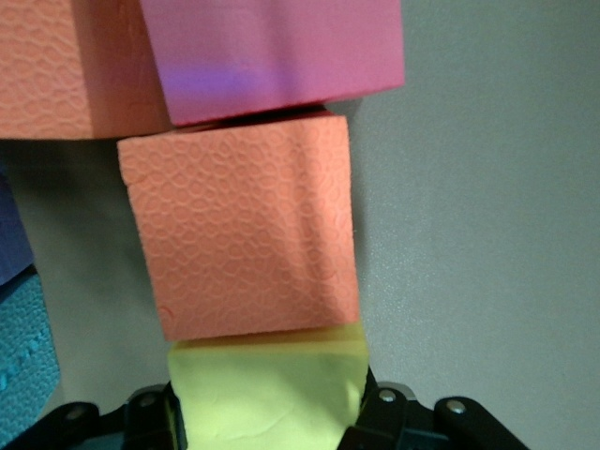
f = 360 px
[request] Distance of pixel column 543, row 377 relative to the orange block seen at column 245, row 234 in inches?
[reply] 7.4 inches.
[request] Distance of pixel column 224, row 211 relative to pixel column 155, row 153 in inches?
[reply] 0.9 inches.
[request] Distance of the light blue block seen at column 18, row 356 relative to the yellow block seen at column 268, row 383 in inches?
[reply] 4.5 inches.
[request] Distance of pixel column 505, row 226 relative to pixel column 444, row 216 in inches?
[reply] 1.2 inches.
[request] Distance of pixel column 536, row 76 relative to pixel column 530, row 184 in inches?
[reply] 1.8 inches.
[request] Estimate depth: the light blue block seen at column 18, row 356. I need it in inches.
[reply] 5.8 inches.
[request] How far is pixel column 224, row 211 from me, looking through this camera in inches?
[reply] 3.9 inches.
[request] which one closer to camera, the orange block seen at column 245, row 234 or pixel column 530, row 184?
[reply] The orange block seen at column 245, row 234.
